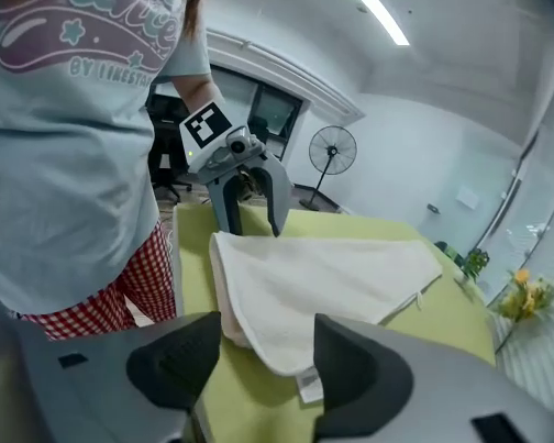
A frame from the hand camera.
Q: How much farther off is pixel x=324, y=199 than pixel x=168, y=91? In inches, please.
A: 78.2
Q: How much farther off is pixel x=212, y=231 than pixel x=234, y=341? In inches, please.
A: 4.4
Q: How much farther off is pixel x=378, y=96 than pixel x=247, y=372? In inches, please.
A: 93.3
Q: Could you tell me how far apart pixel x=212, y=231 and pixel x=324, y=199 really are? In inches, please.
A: 141.2
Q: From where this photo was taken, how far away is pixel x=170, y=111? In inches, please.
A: 41.5
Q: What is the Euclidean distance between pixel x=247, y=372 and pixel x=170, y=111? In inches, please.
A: 63.2
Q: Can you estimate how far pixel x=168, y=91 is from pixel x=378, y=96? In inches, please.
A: 134.0
